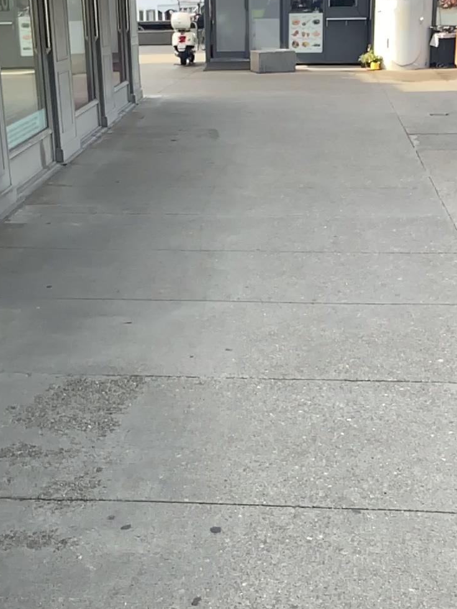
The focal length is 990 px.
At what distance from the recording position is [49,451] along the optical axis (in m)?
3.62

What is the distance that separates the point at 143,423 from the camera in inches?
151

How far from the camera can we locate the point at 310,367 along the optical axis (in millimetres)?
4345

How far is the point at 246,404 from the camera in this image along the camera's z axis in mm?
4001

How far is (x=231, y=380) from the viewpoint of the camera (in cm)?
423

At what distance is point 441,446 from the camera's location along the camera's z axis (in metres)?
3.61
